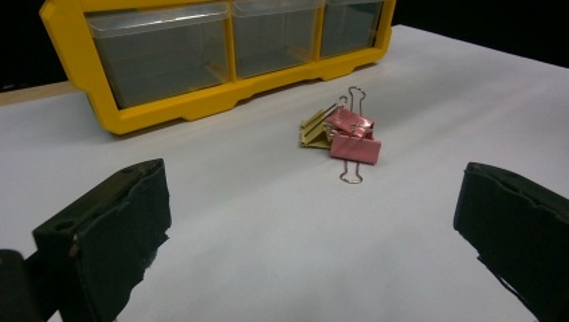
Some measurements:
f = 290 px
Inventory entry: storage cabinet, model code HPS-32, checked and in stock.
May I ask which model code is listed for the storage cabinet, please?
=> HPS-32
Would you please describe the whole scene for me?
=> A small pile of pink and gold-coloured binder clips sits on a smooth white surface. Behind it is a yellow-framed unit with transparent drawers, and the background beyond is dark. Two dark gripper fingers reach in from the left and right sides.
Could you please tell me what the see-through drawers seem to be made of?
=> Clear plastic
What distance is the clips at pixel (345,134) from the camera at (inches)? Reply in plain English.
=> Maybe 10.1 in.
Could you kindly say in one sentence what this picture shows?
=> The picture shows a few binder clips piled on a white surface between two dark gripper fingers, with a yellow drawer unit behind them.
